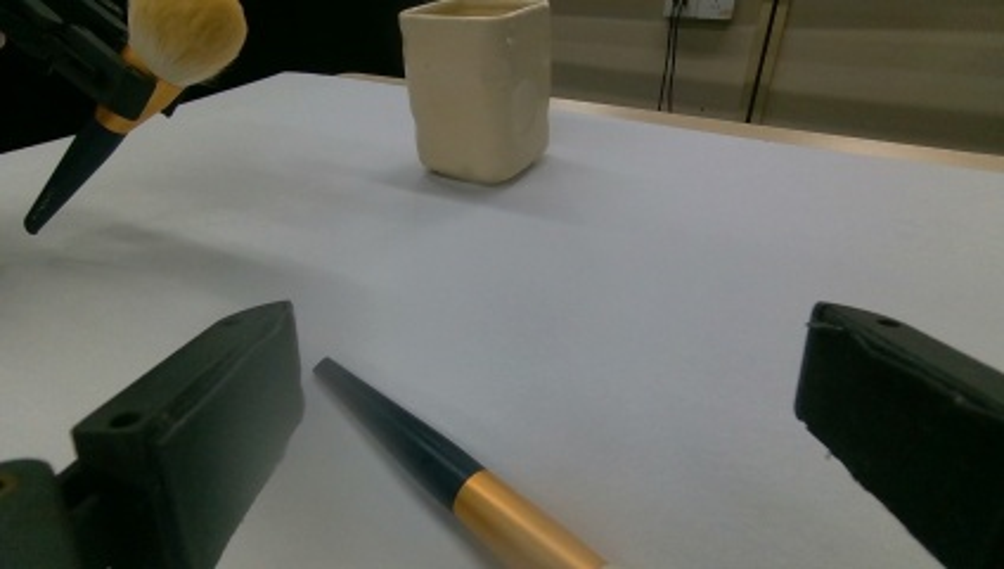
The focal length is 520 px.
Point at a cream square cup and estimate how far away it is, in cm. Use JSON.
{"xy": [474, 41], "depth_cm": 30.2}
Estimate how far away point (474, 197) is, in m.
0.35
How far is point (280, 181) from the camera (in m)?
0.39
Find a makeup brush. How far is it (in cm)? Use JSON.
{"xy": [185, 32], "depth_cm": 22.5}
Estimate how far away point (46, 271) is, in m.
0.30
